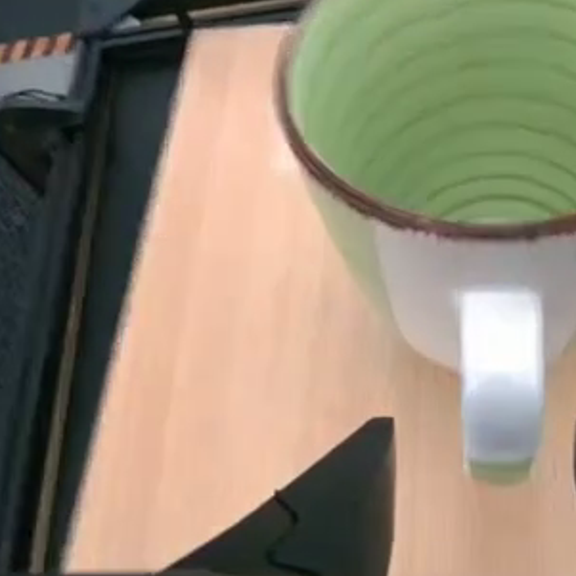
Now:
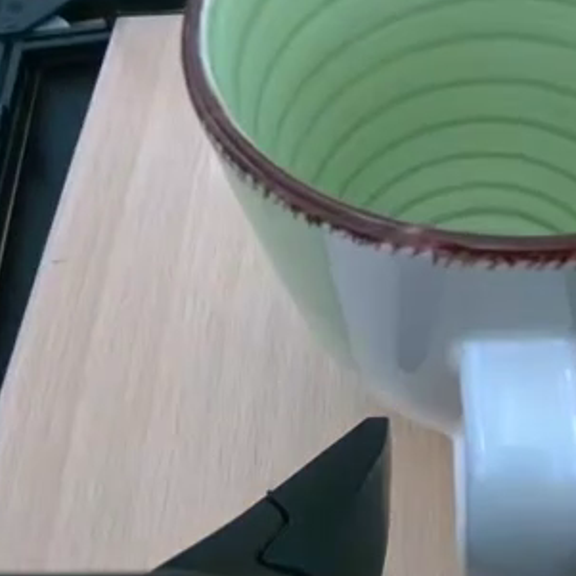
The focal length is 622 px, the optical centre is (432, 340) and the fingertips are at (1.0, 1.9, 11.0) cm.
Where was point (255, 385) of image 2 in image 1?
[317, 336]
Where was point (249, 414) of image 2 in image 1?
[313, 359]
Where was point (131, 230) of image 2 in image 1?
[213, 214]
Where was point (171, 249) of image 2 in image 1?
[246, 229]
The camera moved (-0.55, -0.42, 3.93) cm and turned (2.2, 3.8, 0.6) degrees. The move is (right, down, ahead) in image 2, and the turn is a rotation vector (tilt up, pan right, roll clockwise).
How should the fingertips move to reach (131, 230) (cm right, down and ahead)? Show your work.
In image 1: (213, 214)
Lens distortion: small
Corrected for the turn = (213, 214) rotated by (-2.2, -3.8, -0.6) degrees = (166, 238)
Parallax in x = 166 - 131 = 35 px
Pixels from centre = 166 - 432 = -266 px
Depth = (focal length * move right - pixels from centre * move ahead) / parallax = (622 * (-0.55) - (-266) * 3.93) / 35 = (-342.1 - (-1045.38)) / 35 = 703.28 / 35 = 20.1 cm
Right of the camera = (x - centre x) * depth / focal length = (131 - 432) * 20.1 / 622 = -9.7 cm
Down from the camera = (y - centre y) * depth / focal length = (230 - 340) * 20.1 / 622 = -3.6 cm
Offset = (right, down, depth) - fingertips = (-9.7, -3.6, 20.1) - (1.0, 1.9, 11.0) = (-10.7, -5.5, 9.1) cm
Between the fingers? no
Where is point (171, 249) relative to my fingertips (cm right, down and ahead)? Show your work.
In image 1: (246, 229)
Lens distortion: small
Corrected for the turn = (246, 229) rotated by (-2.2, -3.8, -0.6) degrees = (200, 253)
Parallax in x = 200 - 171 = 29 px
Pixels from centre = 200 - 432 = -232 px
Depth = (focal length * move right - pixels from centre * move ahead) / parallax = (622 * (-0.55) - (-232) * 3.93) / 29 = (-342.1 - (-911.76)) / 29 = 569.66 / 29 = 19.6 cm
Right of the camera = (x - centre x) * depth / focal length = (171 - 432) * 19.6 / 622 = -8.2 cm
Down from the camera = (y - centre y) * depth / focal length = (249 - 340) * 19.6 / 622 = -2.9 cm
Offset = (right, down, depth) - fingertips = (-8.2, -2.9, 19.6) - (1.0, 1.9, 11.0) = (-9.2, -4.8, 8.6) cm
Between the fingers? no
